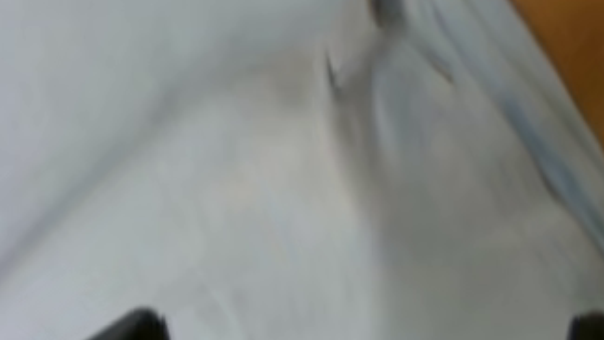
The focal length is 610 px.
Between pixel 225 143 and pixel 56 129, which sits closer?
pixel 225 143

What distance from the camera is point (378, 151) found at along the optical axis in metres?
0.195

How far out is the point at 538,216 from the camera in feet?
0.607

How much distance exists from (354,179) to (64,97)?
0.111 m

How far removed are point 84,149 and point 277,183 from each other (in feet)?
0.248

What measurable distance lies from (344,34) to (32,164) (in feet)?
0.437

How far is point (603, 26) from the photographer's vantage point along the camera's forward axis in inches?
6.40

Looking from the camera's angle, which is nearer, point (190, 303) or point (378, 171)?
point (378, 171)

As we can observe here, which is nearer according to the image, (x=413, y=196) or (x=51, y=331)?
(x=413, y=196)

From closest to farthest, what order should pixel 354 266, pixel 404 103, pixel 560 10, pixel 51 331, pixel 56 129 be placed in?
pixel 560 10 < pixel 404 103 < pixel 354 266 < pixel 56 129 < pixel 51 331

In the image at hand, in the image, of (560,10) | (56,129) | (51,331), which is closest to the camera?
(560,10)

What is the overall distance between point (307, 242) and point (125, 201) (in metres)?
0.071

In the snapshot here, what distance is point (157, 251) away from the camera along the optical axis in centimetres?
23.5

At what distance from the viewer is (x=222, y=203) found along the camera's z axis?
0.721ft

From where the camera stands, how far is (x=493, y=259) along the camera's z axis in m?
0.194

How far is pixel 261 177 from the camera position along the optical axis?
0.212 m

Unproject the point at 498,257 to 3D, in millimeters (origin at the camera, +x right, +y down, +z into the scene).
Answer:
(64, 28, 193)

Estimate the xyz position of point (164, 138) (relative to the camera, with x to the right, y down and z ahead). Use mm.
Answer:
(-48, -12, 219)

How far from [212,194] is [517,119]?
4.26 inches

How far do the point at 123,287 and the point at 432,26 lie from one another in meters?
0.154

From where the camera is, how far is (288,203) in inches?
8.32

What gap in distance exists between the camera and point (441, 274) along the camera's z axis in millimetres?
201

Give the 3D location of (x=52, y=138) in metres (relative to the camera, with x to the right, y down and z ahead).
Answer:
(-0.092, -0.012, 0.234)
